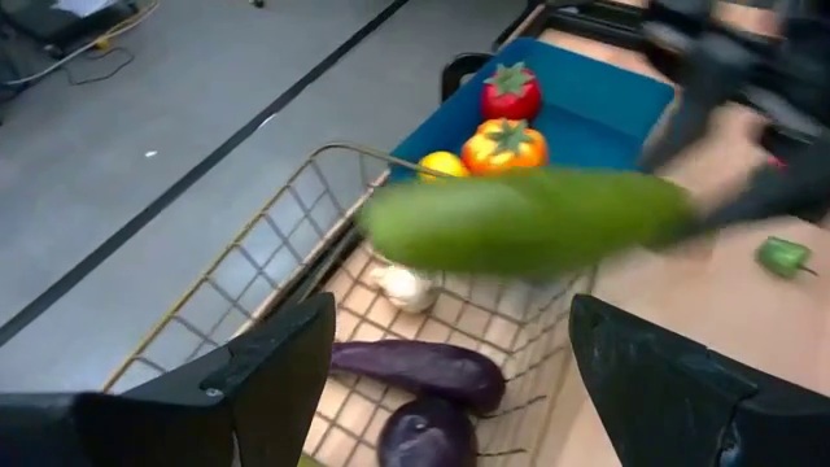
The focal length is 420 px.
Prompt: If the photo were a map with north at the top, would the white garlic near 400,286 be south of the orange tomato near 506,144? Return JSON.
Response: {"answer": "yes"}

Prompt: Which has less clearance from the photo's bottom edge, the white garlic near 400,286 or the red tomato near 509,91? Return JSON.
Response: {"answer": "the white garlic"}

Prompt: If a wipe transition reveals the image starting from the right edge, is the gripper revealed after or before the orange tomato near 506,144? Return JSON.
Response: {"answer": "after"}

